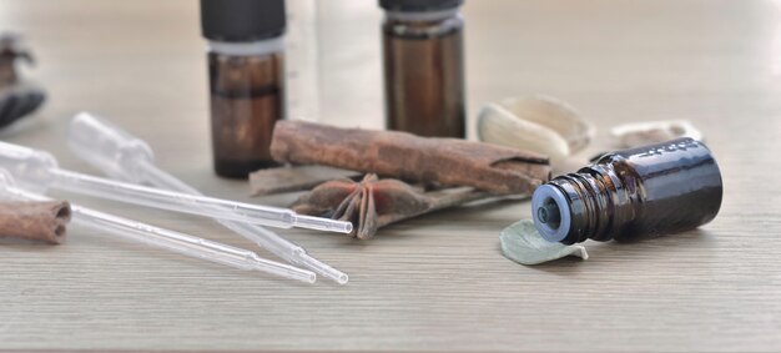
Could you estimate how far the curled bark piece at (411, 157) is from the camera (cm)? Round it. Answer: Approximately 56 cm.
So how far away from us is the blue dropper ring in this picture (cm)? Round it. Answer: Approximately 52 cm.
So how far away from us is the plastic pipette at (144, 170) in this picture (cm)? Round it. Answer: Approximately 59 cm.
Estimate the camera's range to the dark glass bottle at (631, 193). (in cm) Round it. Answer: Approximately 52 cm.
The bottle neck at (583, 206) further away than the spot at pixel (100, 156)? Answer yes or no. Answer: No.
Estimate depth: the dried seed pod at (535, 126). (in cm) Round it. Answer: Approximately 59 cm.
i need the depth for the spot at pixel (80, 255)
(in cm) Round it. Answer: Approximately 54 cm.
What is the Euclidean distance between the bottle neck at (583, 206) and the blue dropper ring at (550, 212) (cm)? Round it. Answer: Approximately 1 cm.
